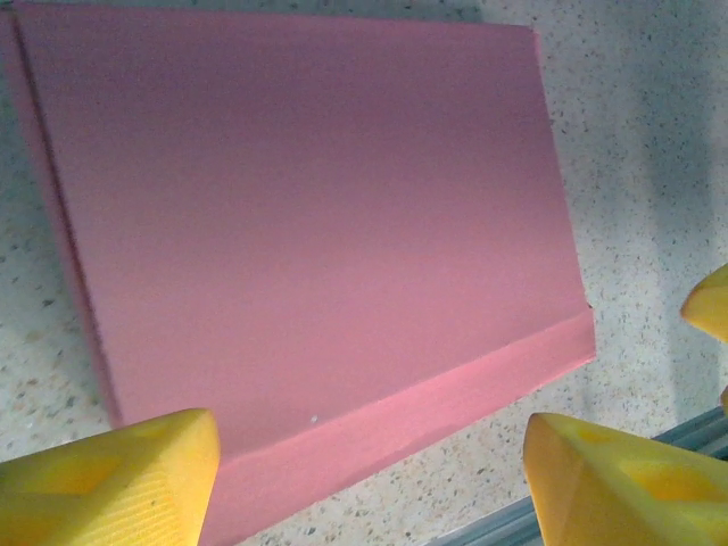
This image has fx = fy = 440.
The depth of the surface at (243, 282) is 14.6 centimeters.
Measured from the camera, the surface at (275, 390) is 15.4 centimeters away.
The range from the camera to the surface at (146, 389) is 13.4 centimeters.
From the camera's viewpoint, the closer of the surface at (74, 530) and the surface at (627, 271) is the surface at (74, 530).
The camera depth at the surface at (272, 44) is 14.7 centimeters.
The photo places the surface at (430, 479) at a depth of 23.4 centimeters.
